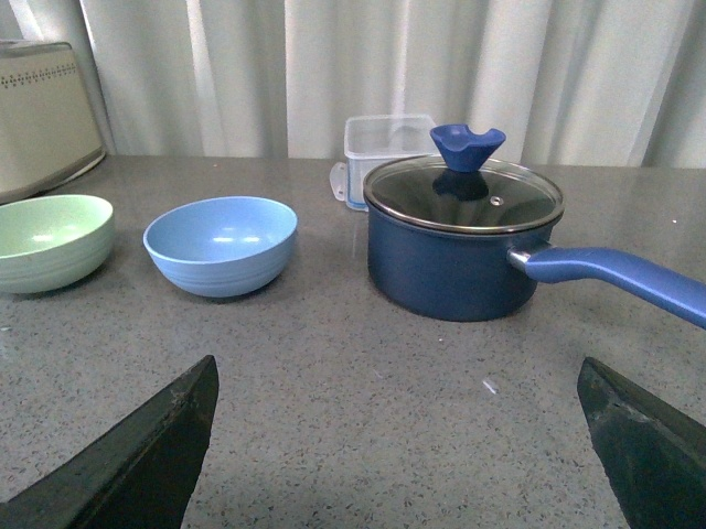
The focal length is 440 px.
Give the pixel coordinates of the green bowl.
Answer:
(49,241)

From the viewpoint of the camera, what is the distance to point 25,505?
0.059 m

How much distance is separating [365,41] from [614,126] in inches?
16.57

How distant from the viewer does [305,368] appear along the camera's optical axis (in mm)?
321

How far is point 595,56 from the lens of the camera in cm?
65.5

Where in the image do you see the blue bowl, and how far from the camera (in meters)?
(221, 246), 0.449 meters

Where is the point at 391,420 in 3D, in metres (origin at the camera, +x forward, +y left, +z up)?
(0.280, -0.024, -0.096)

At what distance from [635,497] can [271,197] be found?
56.6 centimetres

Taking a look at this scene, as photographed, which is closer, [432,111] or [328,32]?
[328,32]

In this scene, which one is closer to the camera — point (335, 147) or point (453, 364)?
point (453, 364)

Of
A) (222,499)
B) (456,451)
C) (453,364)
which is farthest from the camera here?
(453,364)

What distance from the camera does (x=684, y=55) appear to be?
66.4 cm

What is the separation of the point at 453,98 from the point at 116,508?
74.3cm

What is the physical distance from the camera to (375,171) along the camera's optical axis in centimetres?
41.3

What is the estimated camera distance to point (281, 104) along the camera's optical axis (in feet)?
2.391

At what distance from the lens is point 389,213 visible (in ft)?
1.120

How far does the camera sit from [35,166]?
59.1cm

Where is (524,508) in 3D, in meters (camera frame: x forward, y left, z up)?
(0.231, -0.091, -0.127)

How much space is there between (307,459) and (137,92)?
2.235 feet
